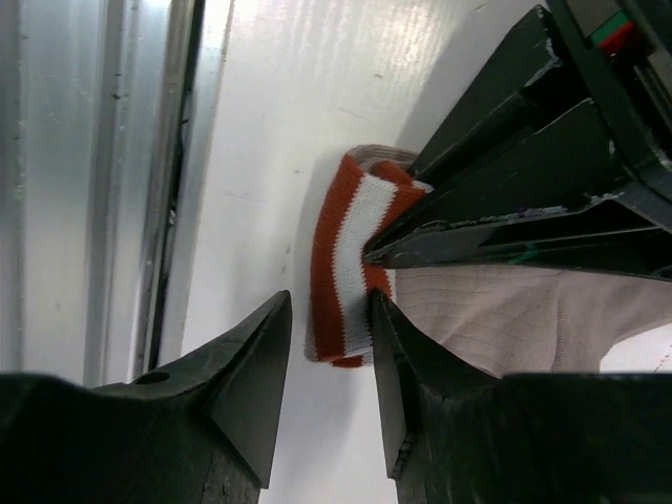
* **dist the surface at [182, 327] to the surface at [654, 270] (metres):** 0.161
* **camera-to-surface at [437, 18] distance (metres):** 0.132
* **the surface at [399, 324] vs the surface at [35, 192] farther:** surface at [35, 192]
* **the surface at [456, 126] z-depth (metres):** 0.116
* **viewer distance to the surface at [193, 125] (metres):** 0.137
